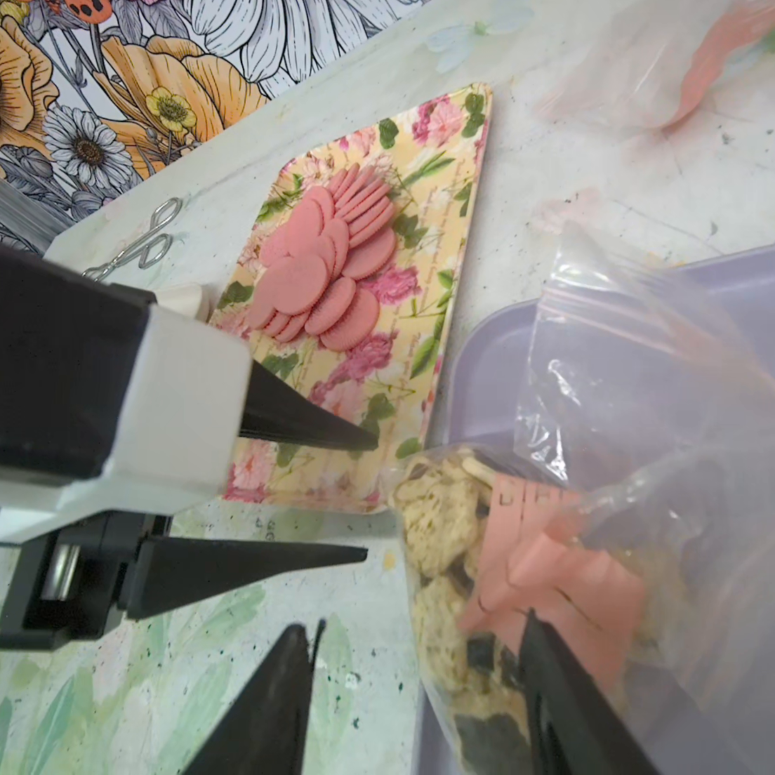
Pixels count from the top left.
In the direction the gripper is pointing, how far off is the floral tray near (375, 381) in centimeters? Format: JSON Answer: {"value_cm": 17.5}
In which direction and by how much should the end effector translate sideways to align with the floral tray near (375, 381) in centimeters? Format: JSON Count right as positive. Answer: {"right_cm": -2.6}
